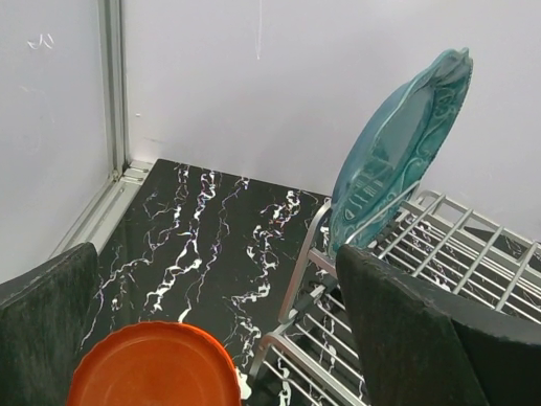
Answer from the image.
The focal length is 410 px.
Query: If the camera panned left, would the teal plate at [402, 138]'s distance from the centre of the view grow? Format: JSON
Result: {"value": "yes"}
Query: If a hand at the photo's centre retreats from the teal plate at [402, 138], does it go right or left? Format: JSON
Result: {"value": "left"}
